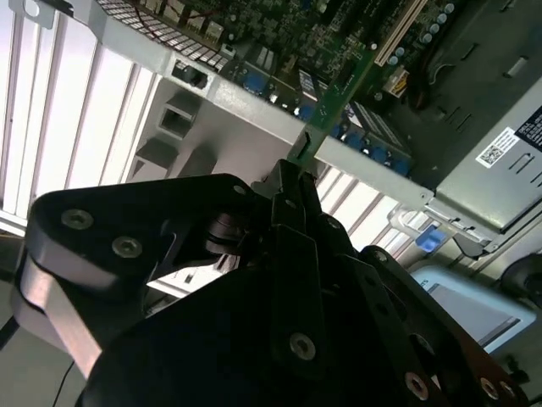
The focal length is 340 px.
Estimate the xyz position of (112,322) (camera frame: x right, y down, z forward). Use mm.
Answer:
(-32, 25, 68)

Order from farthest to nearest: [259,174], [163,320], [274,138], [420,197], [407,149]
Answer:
[259,174] > [274,138] > [407,149] > [420,197] > [163,320]

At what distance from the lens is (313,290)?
8.1cm

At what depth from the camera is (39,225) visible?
0.069 m

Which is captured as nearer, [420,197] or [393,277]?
[393,277]

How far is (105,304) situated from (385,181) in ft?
0.618

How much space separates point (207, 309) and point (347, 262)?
0.049 meters

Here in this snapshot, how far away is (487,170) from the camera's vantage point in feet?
0.712

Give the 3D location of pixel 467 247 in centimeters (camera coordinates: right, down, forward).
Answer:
(15.4, 3.6, 25.9)

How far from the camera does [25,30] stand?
0.336 meters

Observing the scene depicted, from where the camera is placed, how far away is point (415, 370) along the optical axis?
0.070 meters

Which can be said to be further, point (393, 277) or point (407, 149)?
point (407, 149)

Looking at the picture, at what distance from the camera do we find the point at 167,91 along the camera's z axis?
357 mm

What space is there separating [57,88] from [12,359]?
1565 mm

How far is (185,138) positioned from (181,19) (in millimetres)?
132

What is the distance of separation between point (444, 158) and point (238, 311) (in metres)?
0.209

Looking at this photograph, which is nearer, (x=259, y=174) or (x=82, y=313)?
(x=82, y=313)

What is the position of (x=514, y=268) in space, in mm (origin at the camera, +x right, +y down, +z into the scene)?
(347, 96, 471)

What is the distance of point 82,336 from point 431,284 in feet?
1.528

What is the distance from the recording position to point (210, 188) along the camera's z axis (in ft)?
0.356

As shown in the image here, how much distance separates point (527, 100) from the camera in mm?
193

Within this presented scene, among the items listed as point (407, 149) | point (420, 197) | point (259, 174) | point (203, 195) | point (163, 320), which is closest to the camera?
point (163, 320)

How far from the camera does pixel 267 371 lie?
6.4cm
